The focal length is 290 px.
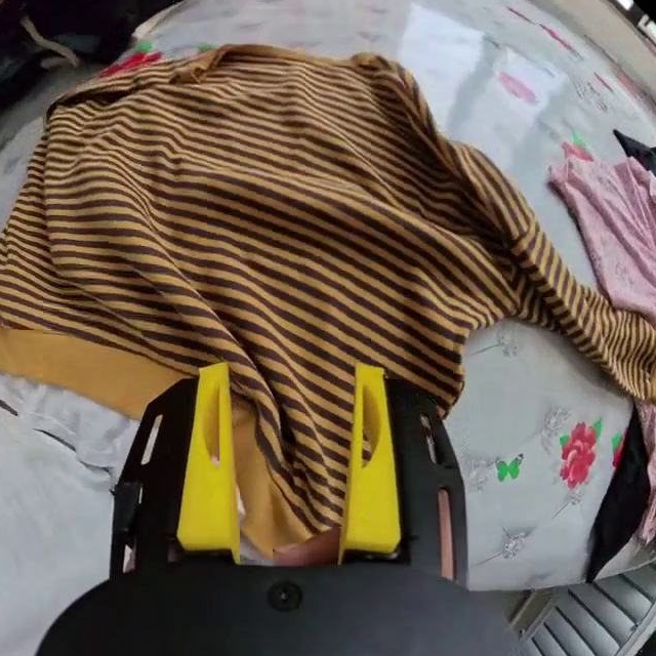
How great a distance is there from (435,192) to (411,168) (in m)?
0.040

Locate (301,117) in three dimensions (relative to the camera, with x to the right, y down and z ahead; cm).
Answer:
(-1.9, -25.7, 30.5)

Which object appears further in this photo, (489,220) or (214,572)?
(489,220)

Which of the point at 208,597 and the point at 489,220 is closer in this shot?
the point at 208,597

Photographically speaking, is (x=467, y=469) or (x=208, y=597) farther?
(x=467, y=469)

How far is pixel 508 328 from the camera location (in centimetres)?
32.3

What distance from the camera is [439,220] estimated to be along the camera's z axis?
0.313 m

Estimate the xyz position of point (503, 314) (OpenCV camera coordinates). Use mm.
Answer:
(204, -21, 308)

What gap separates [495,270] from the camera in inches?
11.47

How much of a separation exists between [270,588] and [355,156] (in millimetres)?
368

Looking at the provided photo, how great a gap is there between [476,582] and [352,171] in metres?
0.555

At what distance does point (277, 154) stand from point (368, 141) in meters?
0.113

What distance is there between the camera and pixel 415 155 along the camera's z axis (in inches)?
12.65

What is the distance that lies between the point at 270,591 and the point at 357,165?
1.181ft

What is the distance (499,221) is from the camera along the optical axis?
288mm

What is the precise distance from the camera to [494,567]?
279 mm

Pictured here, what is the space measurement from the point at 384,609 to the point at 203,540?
42 millimetres

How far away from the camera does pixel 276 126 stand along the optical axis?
0.986 feet

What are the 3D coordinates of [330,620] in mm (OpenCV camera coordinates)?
(4, 50, 34)

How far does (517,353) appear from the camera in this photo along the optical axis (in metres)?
0.320

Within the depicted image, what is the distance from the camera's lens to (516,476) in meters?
0.300
